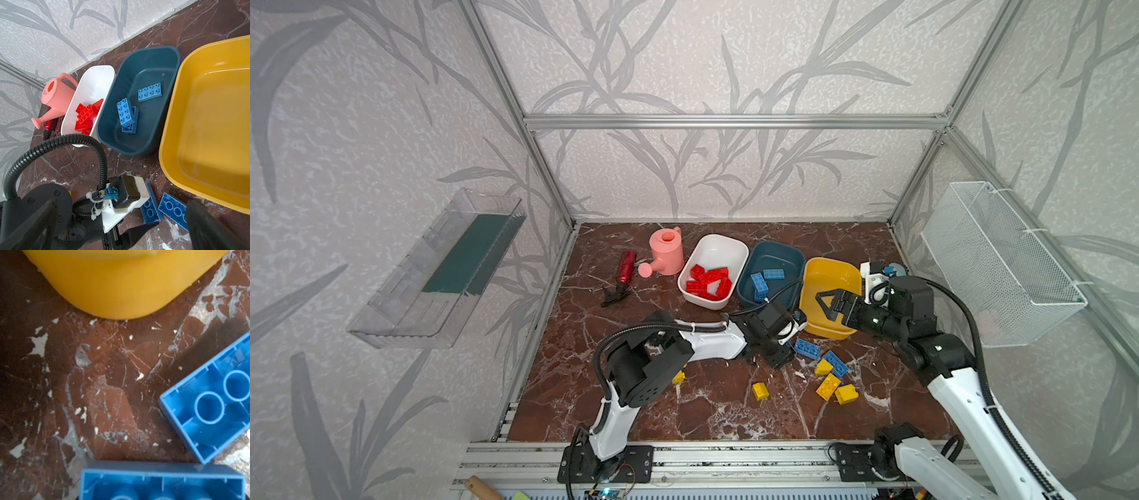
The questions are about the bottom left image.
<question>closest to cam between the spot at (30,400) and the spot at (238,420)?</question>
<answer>the spot at (238,420)</answer>
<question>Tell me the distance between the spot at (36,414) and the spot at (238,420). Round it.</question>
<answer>4 in</answer>
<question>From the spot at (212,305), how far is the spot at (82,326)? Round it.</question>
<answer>3 in</answer>
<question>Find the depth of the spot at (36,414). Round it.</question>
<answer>4 in</answer>
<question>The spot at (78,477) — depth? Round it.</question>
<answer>4 in</answer>
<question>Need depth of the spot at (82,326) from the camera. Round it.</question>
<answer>5 in</answer>
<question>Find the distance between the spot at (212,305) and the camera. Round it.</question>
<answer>5 in</answer>
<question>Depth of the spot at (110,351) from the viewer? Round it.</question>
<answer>5 in</answer>
